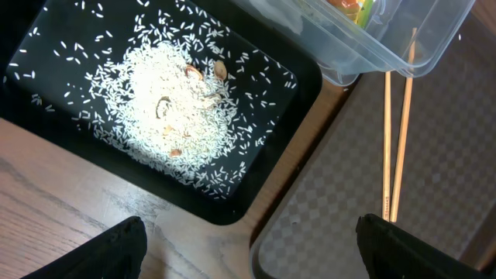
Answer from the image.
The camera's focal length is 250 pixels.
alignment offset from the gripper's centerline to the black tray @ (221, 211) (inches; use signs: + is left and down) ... (1.2, 4.5)
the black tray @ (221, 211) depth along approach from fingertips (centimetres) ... 13.5
